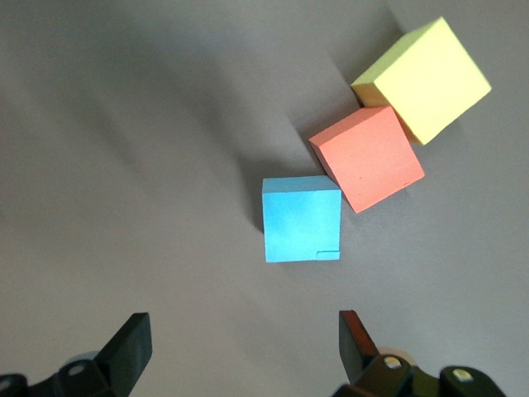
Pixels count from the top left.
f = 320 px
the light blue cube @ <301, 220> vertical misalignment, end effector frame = 0.03 m up.
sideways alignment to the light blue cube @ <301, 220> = 0.04 m to the right.
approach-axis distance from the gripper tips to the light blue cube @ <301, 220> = 0.10 m.
